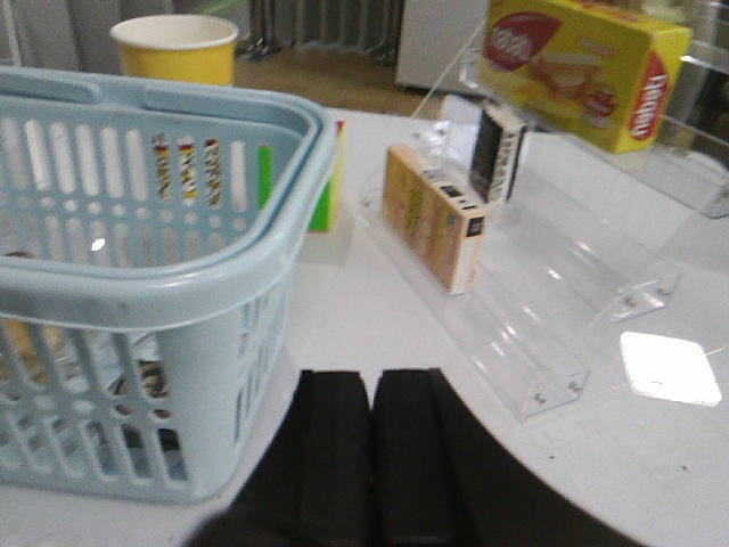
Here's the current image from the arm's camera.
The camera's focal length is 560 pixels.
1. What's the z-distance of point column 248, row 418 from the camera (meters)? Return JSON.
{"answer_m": 0.351}
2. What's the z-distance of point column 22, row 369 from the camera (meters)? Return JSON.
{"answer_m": 0.266}
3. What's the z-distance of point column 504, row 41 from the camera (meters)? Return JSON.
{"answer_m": 0.514}
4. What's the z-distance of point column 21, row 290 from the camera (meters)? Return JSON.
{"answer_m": 0.208}
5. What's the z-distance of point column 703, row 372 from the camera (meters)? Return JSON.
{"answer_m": 0.451}
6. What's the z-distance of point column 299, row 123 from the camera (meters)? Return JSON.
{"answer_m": 0.371}
